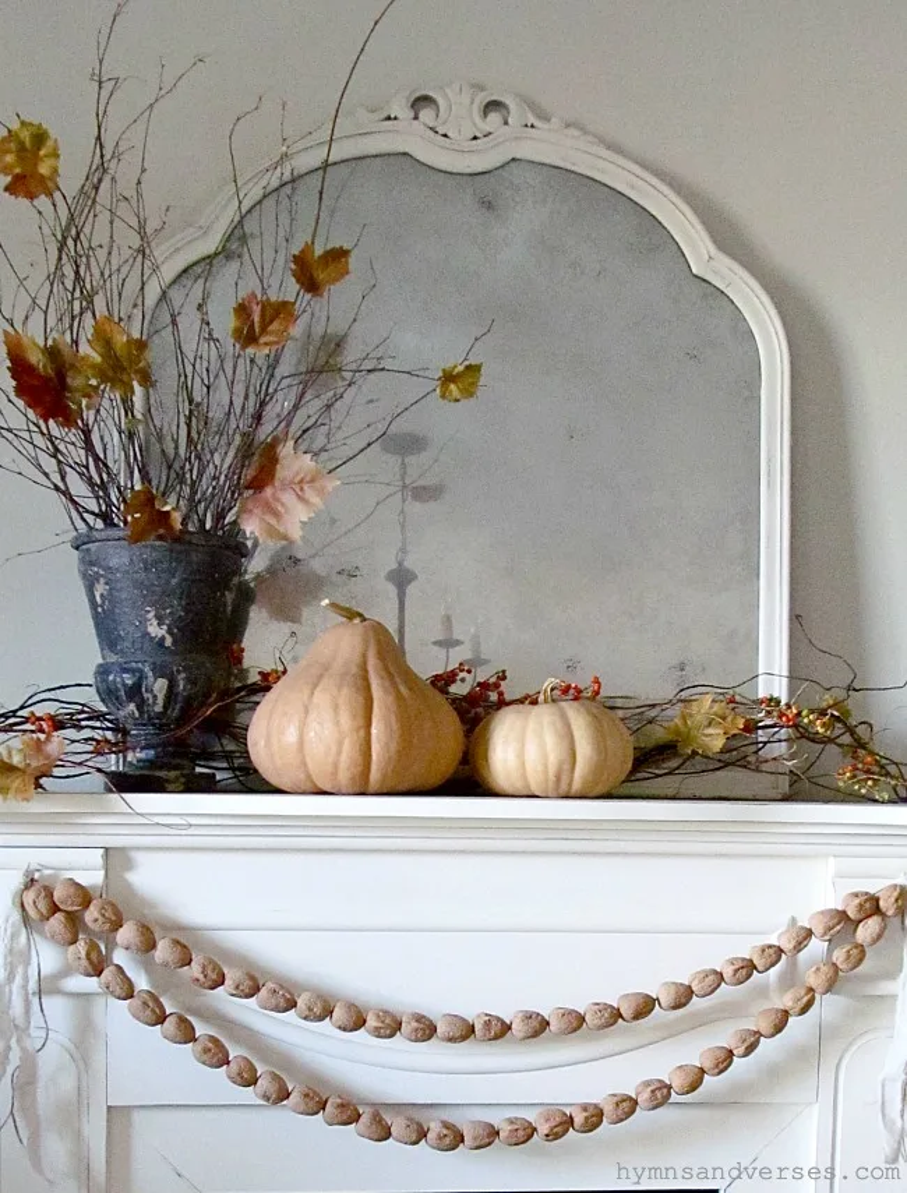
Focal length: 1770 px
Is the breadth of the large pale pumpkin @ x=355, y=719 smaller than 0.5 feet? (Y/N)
N

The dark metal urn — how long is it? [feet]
0.9 feet

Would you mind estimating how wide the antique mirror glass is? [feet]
2.3 feet

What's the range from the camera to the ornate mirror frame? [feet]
7.2 feet

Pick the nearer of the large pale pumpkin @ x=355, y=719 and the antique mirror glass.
the large pale pumpkin

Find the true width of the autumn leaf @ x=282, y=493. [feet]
0.4 feet

